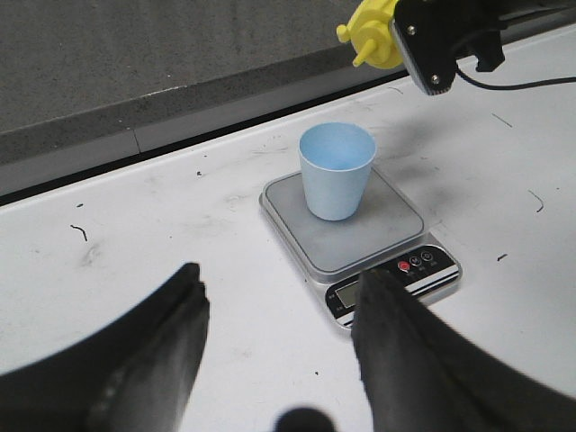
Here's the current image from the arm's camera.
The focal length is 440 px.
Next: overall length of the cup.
99 mm
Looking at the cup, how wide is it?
64 mm
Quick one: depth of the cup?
461 mm
